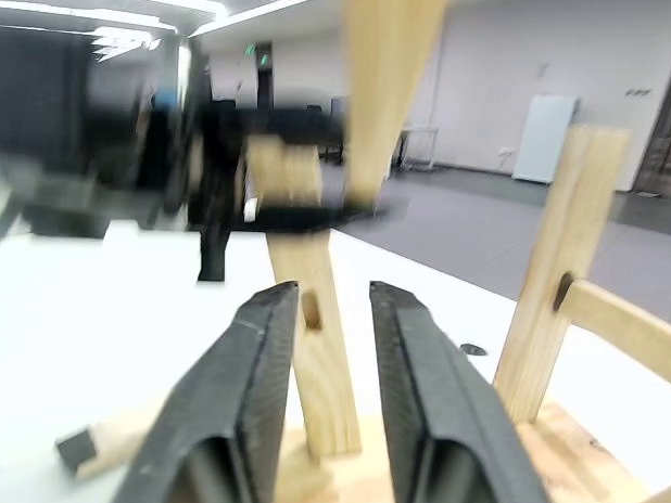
[INFO] camera depth of the spot at pixel (x=573, y=253): 22 cm.
[INFO] the spot at pixel (x=367, y=48) distance from lens: 8 cm.
[INFO] the spot at pixel (x=32, y=208) observed depth: 12 cm.
[INFO] straight-line distance the spot at pixel (x=573, y=253) to the spot at pixel (x=32, y=208): 29 cm.
